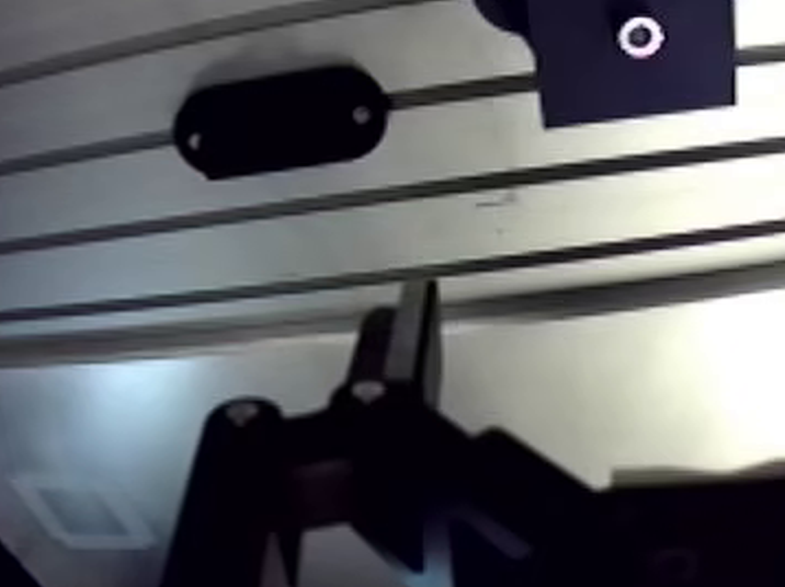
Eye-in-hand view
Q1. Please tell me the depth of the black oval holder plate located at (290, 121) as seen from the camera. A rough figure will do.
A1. Maybe 37 cm.

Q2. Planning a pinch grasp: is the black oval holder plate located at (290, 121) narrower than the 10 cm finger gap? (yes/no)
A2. Yes.

